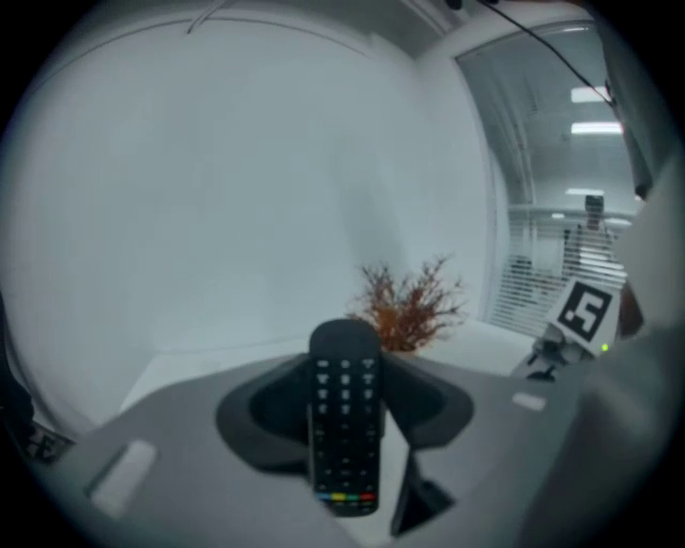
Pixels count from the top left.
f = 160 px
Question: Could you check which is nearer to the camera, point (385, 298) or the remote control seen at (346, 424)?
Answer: Should be the remote control seen at (346, 424).

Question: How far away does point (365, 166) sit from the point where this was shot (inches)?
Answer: Maybe 20.4in.

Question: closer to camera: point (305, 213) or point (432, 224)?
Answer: Pretty sure it's point (305, 213).

